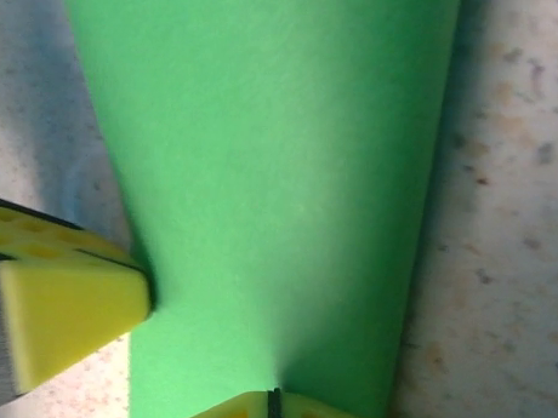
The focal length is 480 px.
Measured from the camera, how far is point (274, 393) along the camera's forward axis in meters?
0.087

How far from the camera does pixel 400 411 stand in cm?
8.0

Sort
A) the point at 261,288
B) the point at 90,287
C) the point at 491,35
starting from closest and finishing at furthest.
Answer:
the point at 491,35
the point at 261,288
the point at 90,287

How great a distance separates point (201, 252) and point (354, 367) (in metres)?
0.048

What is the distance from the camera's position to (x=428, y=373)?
7.5 centimetres

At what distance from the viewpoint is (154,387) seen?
145 millimetres

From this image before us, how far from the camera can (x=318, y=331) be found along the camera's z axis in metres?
0.084

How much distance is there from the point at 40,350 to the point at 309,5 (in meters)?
0.100

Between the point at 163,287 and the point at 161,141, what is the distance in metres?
0.040

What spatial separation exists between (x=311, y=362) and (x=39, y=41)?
0.159m

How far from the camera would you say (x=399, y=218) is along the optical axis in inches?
2.82

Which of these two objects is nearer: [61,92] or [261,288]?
[261,288]

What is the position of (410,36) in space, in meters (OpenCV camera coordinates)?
(0.017, -0.023, 0.065)

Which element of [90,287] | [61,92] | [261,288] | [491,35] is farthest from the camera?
[61,92]

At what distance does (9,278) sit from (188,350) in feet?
0.155

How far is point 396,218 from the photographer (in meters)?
0.072

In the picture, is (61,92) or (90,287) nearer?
(90,287)

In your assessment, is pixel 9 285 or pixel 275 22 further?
pixel 9 285

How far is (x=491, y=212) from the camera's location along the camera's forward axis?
2.54 inches

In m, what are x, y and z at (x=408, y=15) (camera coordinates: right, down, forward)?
(0.017, -0.025, 0.064)

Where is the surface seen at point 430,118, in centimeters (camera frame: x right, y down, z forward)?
(2.1, -1.3, 6.8)

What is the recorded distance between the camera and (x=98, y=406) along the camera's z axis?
0.638 ft
